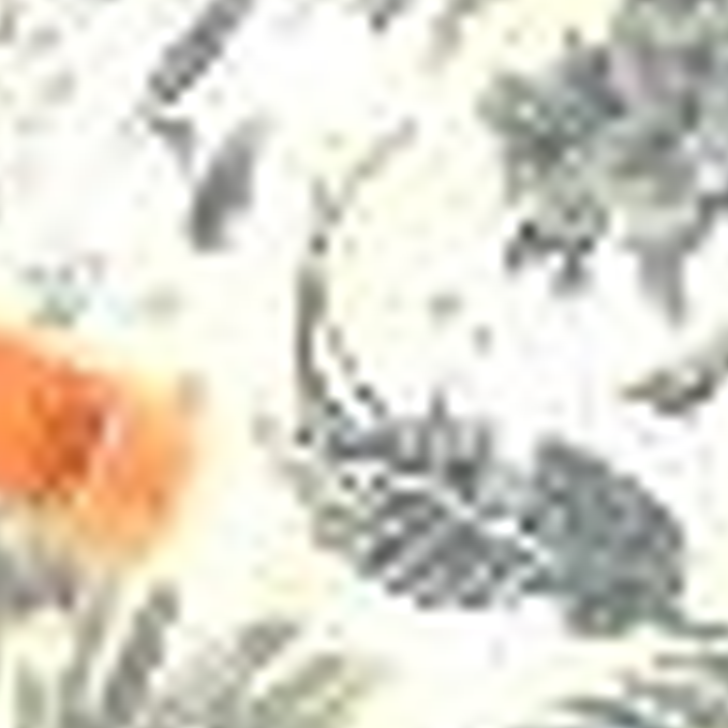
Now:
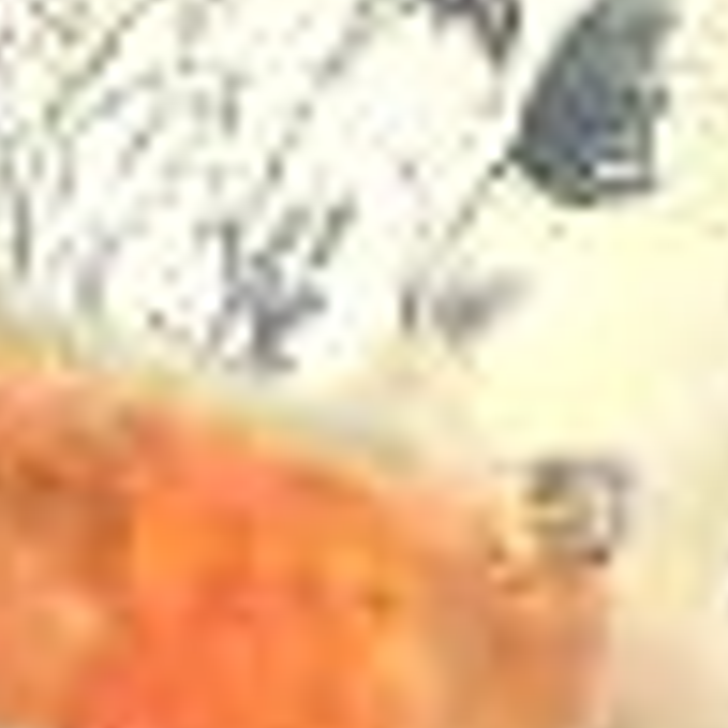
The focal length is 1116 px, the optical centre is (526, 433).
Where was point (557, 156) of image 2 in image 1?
[201, 227]
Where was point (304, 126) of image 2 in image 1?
[83, 205]
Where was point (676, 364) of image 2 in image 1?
[234, 325]
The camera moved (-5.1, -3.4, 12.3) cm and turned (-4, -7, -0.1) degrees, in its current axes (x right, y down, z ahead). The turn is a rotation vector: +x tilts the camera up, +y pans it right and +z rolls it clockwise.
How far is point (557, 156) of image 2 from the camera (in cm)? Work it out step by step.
In image 1: (201, 227)
Lens distortion: too large to triangulate
Depth by eye ≈ 14.9 cm
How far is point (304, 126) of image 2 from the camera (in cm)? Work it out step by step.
In image 1: (83, 205)
Lens distortion: too large to triangulate
Depth by eye ≈ 20.7 cm
